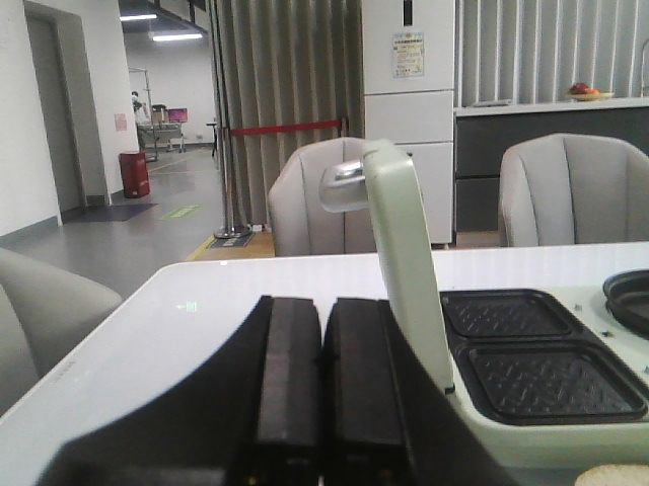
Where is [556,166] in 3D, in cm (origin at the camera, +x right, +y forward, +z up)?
(63.0, 136.8, 14.8)

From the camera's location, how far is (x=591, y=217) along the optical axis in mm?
1353

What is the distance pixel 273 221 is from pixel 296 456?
1.491 metres

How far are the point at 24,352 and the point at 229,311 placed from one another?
27.7 cm

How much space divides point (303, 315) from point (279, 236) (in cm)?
145.6

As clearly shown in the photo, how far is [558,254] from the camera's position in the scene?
2.887ft

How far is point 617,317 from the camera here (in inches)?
19.13

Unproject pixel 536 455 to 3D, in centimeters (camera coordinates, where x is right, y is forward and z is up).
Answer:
(14.9, 35.2, -16.5)

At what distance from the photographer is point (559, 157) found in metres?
1.375

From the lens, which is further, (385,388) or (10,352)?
(10,352)

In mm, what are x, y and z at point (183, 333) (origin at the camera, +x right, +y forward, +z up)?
(-187, 654, -148)

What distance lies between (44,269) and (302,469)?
769 mm

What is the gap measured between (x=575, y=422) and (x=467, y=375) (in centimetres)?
8.9

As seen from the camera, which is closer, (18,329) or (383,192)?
(383,192)

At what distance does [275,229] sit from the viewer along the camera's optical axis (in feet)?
5.106

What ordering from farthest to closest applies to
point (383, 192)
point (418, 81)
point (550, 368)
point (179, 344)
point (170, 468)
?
point (418, 81), point (179, 344), point (550, 368), point (383, 192), point (170, 468)

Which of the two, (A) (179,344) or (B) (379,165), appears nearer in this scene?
(B) (379,165)

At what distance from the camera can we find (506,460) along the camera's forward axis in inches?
14.02

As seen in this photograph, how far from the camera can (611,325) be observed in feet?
1.580

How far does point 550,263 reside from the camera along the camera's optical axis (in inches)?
32.94

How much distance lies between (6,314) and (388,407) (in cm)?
74.1

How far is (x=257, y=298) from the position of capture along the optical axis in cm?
76.0

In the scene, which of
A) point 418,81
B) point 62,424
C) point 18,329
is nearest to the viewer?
point 62,424
